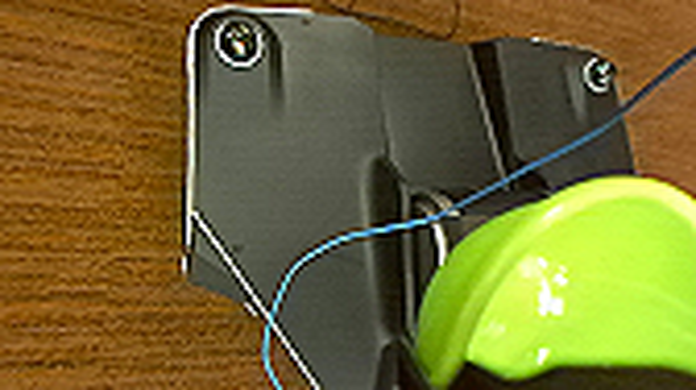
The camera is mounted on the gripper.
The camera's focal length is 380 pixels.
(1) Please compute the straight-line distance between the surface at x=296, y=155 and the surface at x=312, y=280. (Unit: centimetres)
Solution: 14.0 centimeters
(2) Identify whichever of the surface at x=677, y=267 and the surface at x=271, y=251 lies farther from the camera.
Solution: the surface at x=271, y=251
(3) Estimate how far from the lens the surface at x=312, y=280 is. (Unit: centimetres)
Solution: 39.7 centimeters
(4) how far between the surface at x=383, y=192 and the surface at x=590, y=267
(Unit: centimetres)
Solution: 29.3 centimeters
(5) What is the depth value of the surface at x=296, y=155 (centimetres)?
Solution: 42.7 centimeters
